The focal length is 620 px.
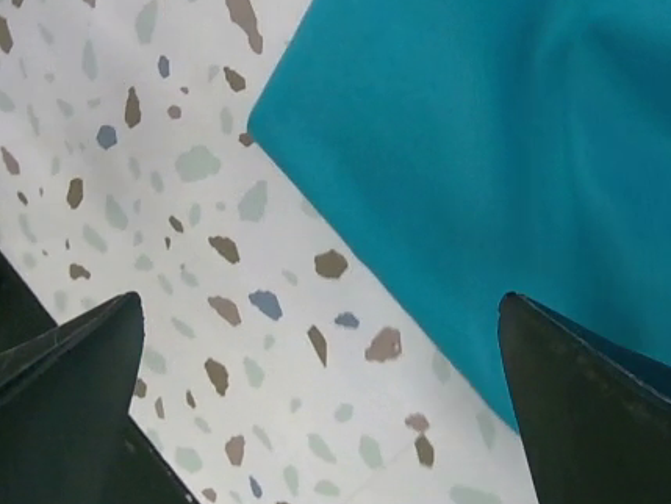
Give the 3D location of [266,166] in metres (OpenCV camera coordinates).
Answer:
(-0.029, -0.036, 0.257)

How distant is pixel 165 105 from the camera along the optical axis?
279mm

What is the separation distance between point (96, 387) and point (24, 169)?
0.927 ft

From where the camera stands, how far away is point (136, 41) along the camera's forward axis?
27.8 cm

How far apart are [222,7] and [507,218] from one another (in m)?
0.143

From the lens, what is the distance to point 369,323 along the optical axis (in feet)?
0.820

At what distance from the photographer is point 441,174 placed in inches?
8.24

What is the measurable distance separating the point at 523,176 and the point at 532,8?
50 mm

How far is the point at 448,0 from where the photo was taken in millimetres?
190

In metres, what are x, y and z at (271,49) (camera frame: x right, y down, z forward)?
(-0.025, -0.080, 0.241)

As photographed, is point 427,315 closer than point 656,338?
No

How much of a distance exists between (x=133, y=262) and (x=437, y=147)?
184 mm

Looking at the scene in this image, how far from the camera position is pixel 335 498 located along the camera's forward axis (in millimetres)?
286

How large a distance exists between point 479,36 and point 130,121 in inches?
7.01

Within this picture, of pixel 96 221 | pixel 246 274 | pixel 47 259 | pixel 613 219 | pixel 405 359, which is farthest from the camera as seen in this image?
pixel 47 259

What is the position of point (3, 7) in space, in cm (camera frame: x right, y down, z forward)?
(-18.0, -13.3, 32.5)

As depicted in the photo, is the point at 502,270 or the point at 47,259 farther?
the point at 47,259

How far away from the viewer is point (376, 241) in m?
0.223

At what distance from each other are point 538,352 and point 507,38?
106 mm

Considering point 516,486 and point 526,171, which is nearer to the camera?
point 526,171

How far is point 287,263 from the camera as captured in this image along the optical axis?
26.5 cm

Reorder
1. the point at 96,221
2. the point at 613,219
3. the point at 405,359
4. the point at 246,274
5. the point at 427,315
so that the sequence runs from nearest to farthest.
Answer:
the point at 613,219 < the point at 427,315 < the point at 405,359 < the point at 246,274 < the point at 96,221

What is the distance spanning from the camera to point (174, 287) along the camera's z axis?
30.8 cm
